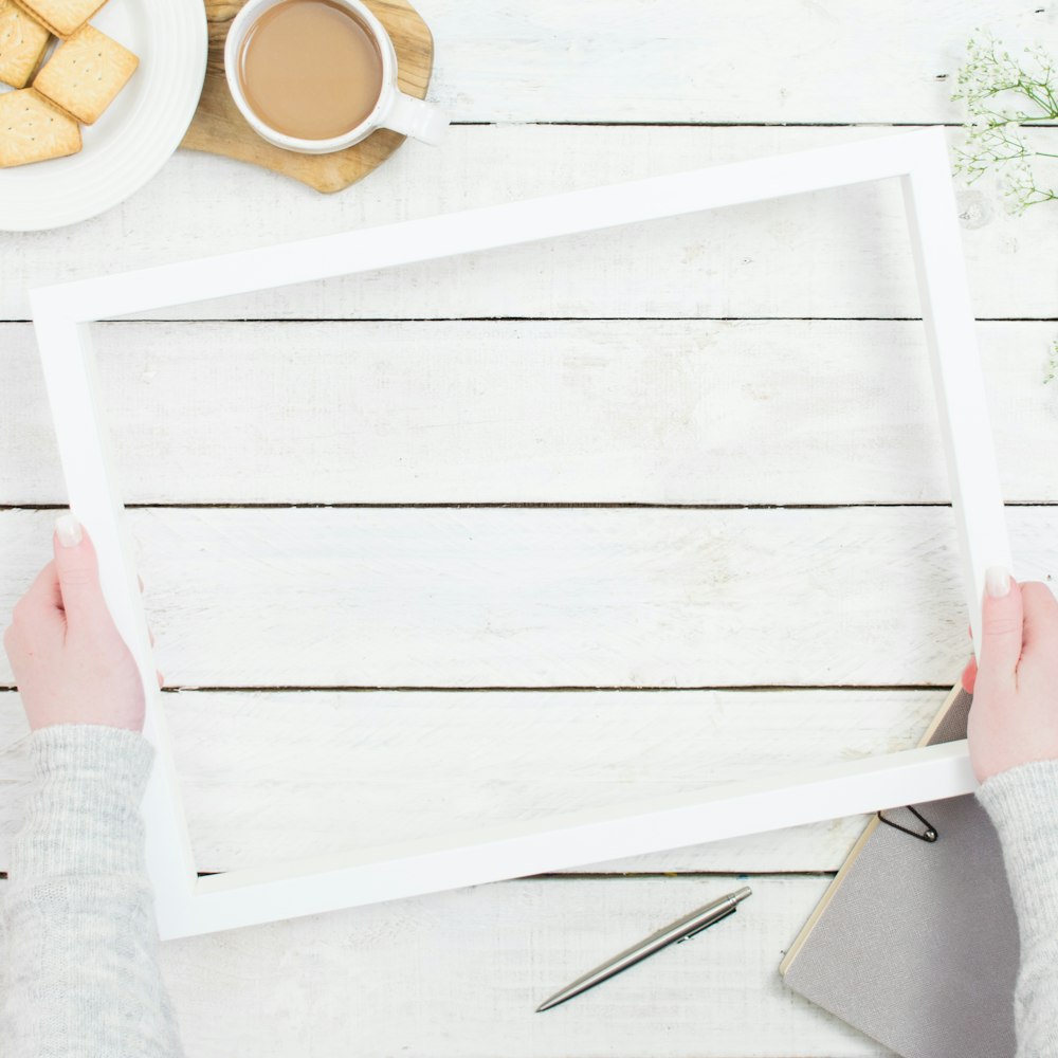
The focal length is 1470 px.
[request] How far is the ribbed sweater cuff seen at (83, 802) from where the picture was taken? In millimetres, please. A rough figure will do. Number only.
[reply] 723
[request] Find the distance between the mug handle and the camera. In millimetres, please. A rough figure will do. Number only.
[reply] 747
[request] Depth of the square cracker seen at (86, 74) from the viewer? In millimetres, please. A rough figure will do. Number only.
[reply] 757
[request] distance from camera to the silver ballpoint pen? In millimetres, please. A rough figure will do. Number only.
[reply] 803
